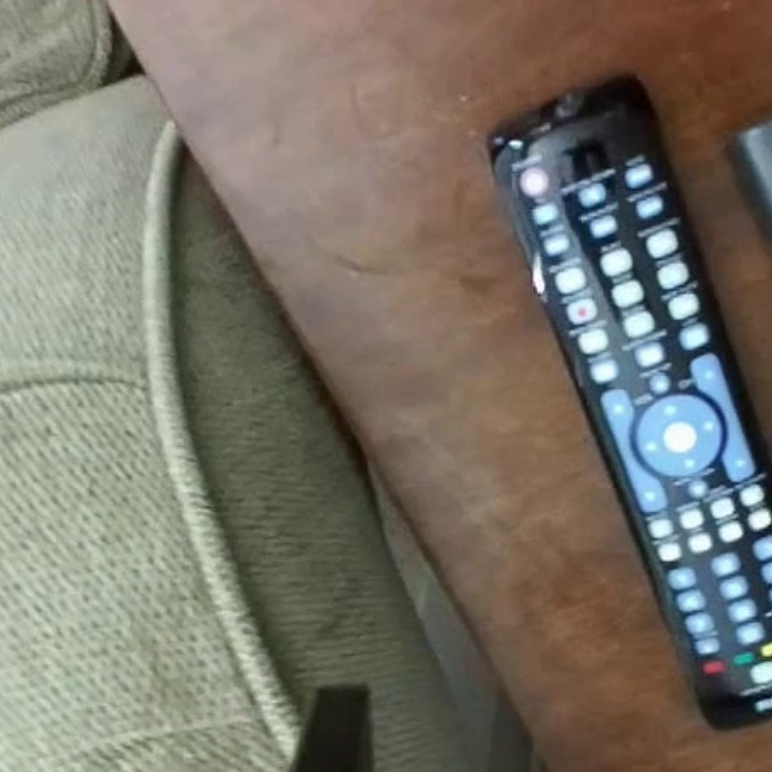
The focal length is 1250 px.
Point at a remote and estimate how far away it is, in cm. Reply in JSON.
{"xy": [579, 158], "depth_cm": 35.7}
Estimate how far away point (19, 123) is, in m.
0.47
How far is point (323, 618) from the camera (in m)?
0.36
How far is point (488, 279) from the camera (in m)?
0.40
